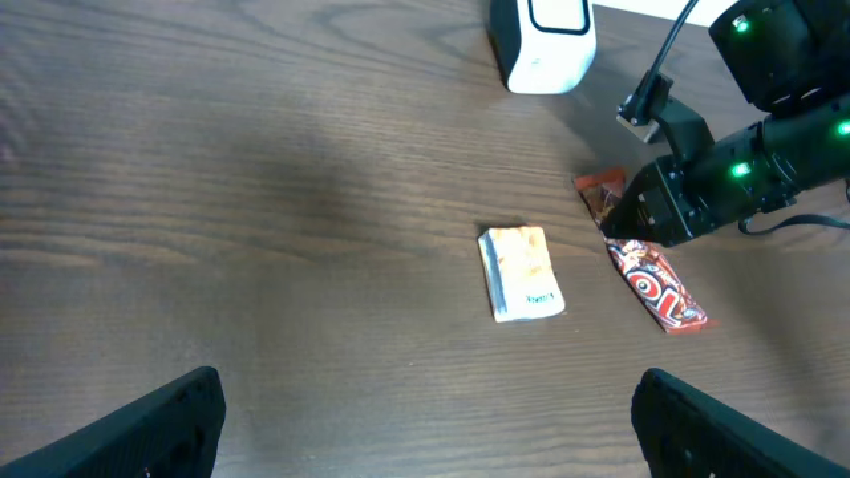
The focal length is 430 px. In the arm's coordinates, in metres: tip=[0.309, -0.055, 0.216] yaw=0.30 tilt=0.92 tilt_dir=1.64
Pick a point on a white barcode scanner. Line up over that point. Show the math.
White barcode scanner: pixel (541, 28)
Going straight down, the gripper lands at: (328, 422)
Gap right in the image ~ 0.155 m
Gap up in the image ~ 0.345 m
Image right, in the arm's axes = (cos(yaw), sin(yaw)) = (cos(0.30), sin(0.30)) = (0.955, 0.296)
Image up, in the arm's axes = (-sin(yaw), cos(yaw)) = (-0.296, 0.955)
Move = gap right * image right + gap up * image up = 0.155 * (0.955, 0.296) + 0.345 * (-0.296, 0.955) = (0.046, 0.375) m
New position = tip + move = (0.309, -0.055) + (0.046, 0.375) = (0.355, 0.320) m
Length of the move = sqrt(0.046**2 + 0.375**2) = 0.378 m
Lined up already (within 0.02 m)? 0.378 >= 0.02, so no
